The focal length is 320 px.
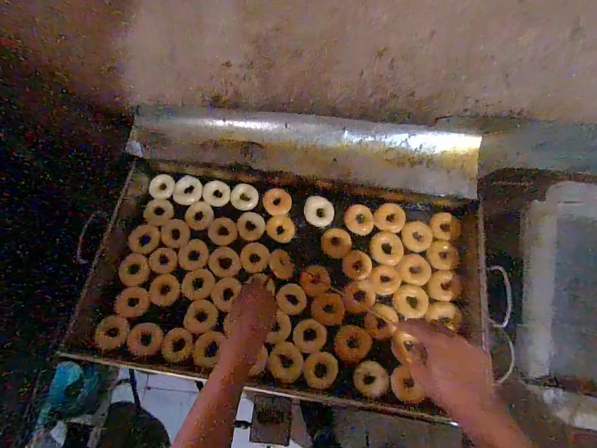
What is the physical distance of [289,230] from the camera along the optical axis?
815 mm

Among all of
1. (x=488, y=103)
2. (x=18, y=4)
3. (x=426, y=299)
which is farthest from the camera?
(x=426, y=299)

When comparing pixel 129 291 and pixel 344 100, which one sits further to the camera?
pixel 129 291

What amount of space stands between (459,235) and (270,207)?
46.4 cm

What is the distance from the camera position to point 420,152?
2.516ft

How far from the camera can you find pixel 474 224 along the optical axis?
2.508 ft

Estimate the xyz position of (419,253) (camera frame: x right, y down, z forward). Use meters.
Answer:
(0.296, 0.073, 0.795)

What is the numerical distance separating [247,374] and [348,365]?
0.218 metres

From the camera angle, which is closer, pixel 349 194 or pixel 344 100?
pixel 344 100

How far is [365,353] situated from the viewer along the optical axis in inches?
28.01

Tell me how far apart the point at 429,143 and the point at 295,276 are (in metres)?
0.444

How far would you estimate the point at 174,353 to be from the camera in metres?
0.717

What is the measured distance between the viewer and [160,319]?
0.742 meters

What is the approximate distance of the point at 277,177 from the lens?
82.0cm

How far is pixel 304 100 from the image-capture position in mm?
702

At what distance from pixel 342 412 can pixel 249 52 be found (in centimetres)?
73.8

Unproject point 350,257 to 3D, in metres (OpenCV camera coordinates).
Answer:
(0.126, 0.081, 0.789)

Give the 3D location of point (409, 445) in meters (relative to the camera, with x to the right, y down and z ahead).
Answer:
(0.214, 0.427, 0.627)

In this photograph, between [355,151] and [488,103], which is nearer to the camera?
[488,103]

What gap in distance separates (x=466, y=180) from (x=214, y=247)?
62.5cm

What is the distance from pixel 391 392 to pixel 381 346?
89 mm

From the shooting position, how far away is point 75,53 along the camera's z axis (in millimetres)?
628

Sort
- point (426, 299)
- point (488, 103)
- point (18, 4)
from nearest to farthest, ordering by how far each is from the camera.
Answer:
point (18, 4) < point (488, 103) < point (426, 299)
